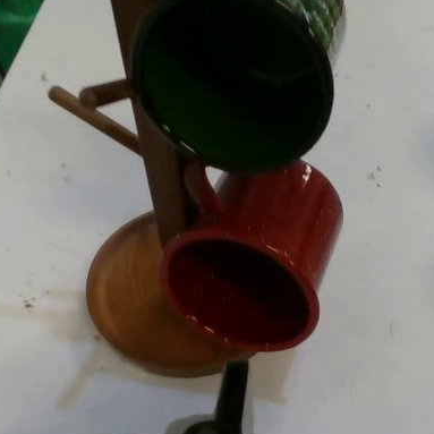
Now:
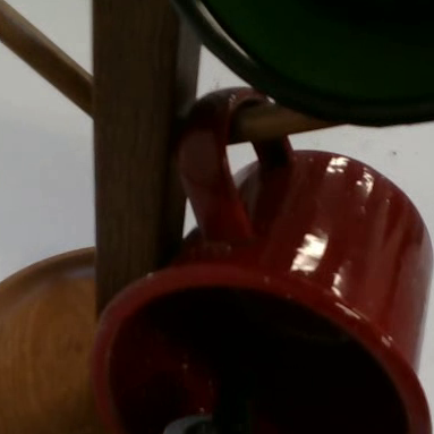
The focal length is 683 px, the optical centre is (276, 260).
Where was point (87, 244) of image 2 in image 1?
hidden
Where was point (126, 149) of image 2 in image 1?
[161, 173]
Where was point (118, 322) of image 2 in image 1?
[168, 257]
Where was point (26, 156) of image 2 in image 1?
[113, 146]
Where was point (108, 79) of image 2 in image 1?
[147, 145]
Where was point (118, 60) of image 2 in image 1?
[150, 138]
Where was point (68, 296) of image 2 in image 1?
[149, 239]
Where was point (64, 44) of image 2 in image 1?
hidden
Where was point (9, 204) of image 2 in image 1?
[107, 182]
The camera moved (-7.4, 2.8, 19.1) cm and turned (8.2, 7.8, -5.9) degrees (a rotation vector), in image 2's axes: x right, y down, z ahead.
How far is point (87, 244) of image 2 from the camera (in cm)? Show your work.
Same point in image 1: hidden, so can't triangulate
Depth by eye ≈ 36.0 cm
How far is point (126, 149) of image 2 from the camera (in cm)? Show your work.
Same point in image 1: (161, 173)
Lens distortion: small
With the camera's turn undone = (161, 173) rotated by (-8.2, -7.8, 5.9) degrees = (69, 254)
Shift in y = 254 - 149 = 105 px
Pixels from centre = 254 - 260 = -6 px
Depth = (focal length · move down - pixels from centre · move ahead) / shift = (683 · 2.8 - (-6) · 19.1) / 105 = (1912.4 - (-114.6)) / 105 = 2027 / 105 = 19.3 cm
